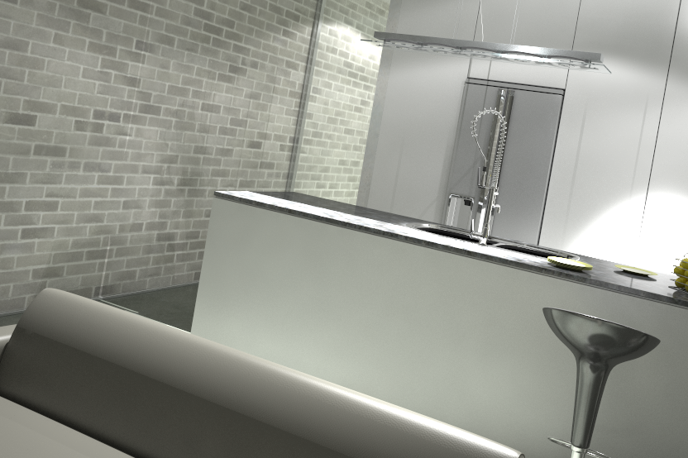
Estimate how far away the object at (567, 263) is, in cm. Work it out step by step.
Endpoints: (547, 260), (592, 267)
Actual size ≈ 22.6 cm
Size in pixels = sqrt((592 - 547)^2 + (267 - 260)^2) = 46 px
Focal length ≈ 730 px
Distance from the camera = focal length * actual size / size in pixels = 730 * 22.6 / 46 = 358.7 cm
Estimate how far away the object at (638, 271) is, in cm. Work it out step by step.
Endpoints: (615, 266), (656, 275)
Actual size ≈ 22.1 cm
Size in pixels = sqrt((656 - 615)^2 + (275 - 266)^2) = 42 px
Distance from the camera = focal length * actual size / size in pixels = 730 * 22.1 / 42 = 384.1 cm
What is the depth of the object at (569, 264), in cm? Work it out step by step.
Endpoints: (547, 260), (592, 268)
Actual size ≈ 22.3 cm
Size in pixels = sqrt((592 - 547)^2 + (268 - 260)^2) = 46 px
Distance from the camera = focal length * actual size / size in pixels = 730 * 22.3 / 46 = 353.9 cm
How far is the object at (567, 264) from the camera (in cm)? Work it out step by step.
Endpoints: (547, 260), (592, 268)
Actual size ≈ 22.5 cm
Size in pixels = sqrt((592 - 547)^2 + (268 - 260)^2) = 46 px
Distance from the camera = focal length * actual size / size in pixels = 730 * 22.5 / 46 = 357.1 cm
